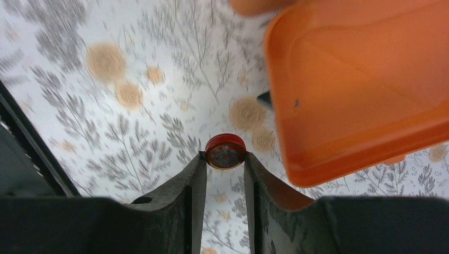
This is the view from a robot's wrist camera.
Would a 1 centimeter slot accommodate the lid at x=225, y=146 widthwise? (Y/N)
N.
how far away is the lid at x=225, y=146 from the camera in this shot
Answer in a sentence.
The lid at x=225, y=146 appears at a camera distance of 13 centimeters.
